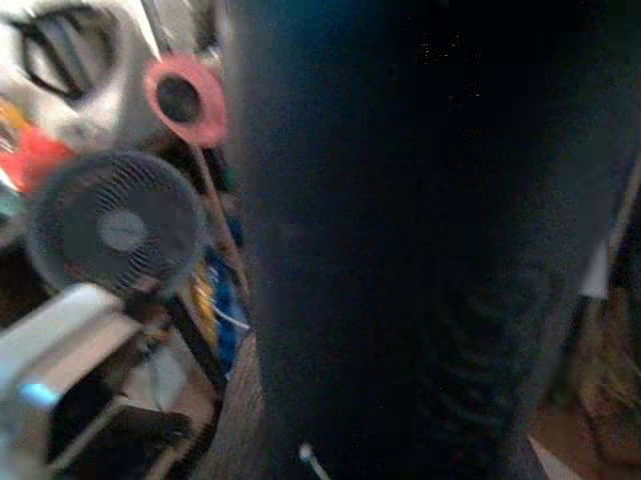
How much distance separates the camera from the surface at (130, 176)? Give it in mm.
The camera is 655 mm from the surface at (130, 176).
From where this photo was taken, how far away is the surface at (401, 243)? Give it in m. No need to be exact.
Its depth is about 0.05 m.
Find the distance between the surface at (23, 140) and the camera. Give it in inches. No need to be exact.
30 in, roughly.
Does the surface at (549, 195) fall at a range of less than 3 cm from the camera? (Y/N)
N
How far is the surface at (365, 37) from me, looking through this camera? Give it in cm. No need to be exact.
The camera is 4 cm from the surface at (365, 37).
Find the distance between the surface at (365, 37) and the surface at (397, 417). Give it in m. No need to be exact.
Estimated: 0.05 m.
